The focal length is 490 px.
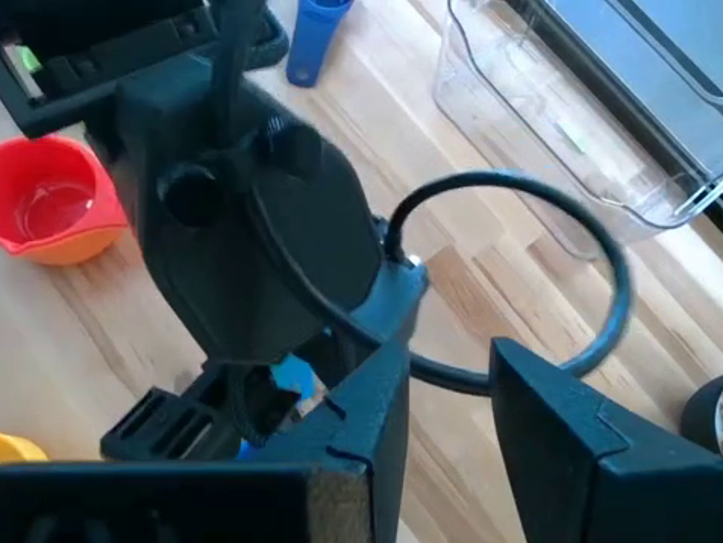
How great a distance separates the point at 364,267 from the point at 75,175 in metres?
0.33

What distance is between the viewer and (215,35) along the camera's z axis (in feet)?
0.52

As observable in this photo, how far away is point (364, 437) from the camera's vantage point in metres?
0.06

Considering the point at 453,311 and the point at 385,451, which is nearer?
the point at 385,451

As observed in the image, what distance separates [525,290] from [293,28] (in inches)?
12.96

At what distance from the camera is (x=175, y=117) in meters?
0.11

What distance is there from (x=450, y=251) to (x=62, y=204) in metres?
0.31

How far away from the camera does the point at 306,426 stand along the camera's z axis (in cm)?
6.7

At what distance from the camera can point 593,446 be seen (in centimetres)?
5.9

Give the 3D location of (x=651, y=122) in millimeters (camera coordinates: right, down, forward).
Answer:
(290, -150, 466)

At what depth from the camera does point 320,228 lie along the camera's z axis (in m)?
0.13

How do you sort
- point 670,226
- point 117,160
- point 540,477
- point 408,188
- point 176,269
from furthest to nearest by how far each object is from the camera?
1. point 408,188
2. point 670,226
3. point 117,160
4. point 176,269
5. point 540,477

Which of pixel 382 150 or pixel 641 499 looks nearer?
pixel 641 499

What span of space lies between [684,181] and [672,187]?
0.47 inches

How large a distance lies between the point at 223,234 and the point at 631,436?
0.10m

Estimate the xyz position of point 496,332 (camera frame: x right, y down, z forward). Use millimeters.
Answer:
(114, 51, 405)

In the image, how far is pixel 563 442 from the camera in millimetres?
66

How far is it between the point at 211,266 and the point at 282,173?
2.9 centimetres

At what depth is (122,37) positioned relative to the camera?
0.15m

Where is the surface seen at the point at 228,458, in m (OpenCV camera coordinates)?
(-0.053, 0.076, 0.204)

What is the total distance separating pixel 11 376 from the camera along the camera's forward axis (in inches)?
14.30

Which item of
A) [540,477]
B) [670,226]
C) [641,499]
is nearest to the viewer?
[641,499]

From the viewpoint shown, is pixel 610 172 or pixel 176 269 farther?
pixel 610 172
